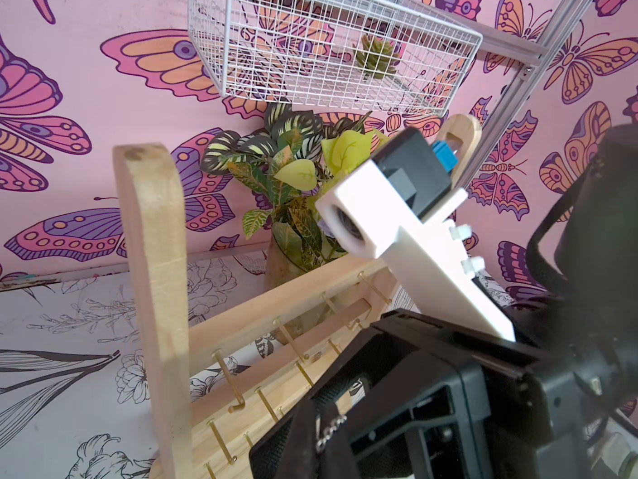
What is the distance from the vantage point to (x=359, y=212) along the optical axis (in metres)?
0.11

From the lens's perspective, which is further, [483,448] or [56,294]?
[56,294]

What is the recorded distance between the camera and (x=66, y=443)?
1.037ft

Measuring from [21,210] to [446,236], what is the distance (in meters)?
0.50

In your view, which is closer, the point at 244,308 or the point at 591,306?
the point at 591,306

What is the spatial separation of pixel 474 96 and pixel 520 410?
2.300 feet

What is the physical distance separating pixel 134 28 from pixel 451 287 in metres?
0.40

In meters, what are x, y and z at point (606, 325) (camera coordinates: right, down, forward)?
(0.123, 0.035, 0.129)

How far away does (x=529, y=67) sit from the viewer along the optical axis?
2.041 feet

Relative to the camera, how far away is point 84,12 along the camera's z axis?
0.30m

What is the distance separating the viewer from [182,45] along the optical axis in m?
0.36

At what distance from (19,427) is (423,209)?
0.45 metres

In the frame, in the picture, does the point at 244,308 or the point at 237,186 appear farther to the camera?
the point at 237,186

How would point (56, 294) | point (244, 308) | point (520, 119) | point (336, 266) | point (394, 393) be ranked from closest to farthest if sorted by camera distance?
point (394, 393)
point (244, 308)
point (336, 266)
point (56, 294)
point (520, 119)

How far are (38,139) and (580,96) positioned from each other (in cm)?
87.1

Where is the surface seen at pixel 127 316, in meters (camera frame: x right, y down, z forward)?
(-0.269, 0.102, 0.425)

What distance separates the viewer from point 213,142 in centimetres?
37.7

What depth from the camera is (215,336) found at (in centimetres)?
16.5

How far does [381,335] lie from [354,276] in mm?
95

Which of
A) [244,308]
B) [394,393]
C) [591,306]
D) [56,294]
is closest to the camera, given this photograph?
[394,393]

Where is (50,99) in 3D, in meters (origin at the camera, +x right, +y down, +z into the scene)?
(-0.293, -0.143, 0.334)

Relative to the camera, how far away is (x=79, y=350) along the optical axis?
1.248 feet

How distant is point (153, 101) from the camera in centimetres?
37.9
